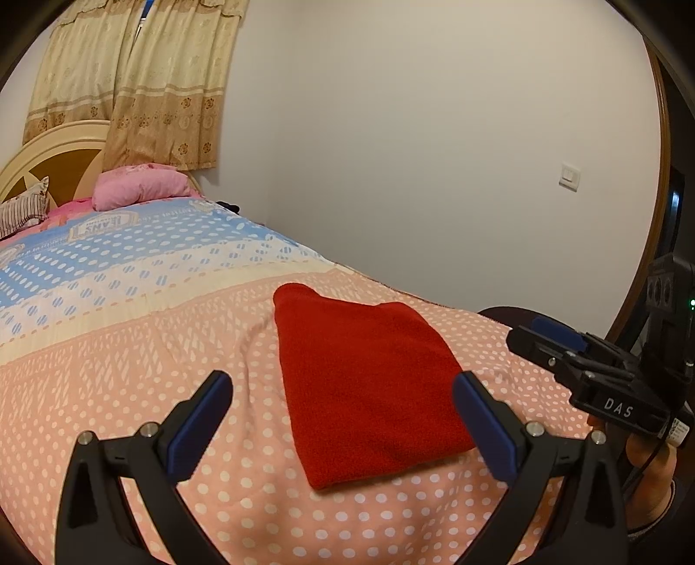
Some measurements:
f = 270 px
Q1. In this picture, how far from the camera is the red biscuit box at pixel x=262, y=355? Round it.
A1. Not visible

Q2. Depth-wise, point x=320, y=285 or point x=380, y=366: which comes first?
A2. Point x=380, y=366

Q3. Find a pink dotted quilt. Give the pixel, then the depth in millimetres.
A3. x=130, y=370, 247 millimeters

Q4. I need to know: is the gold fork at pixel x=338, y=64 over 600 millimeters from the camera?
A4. Gold fork not visible

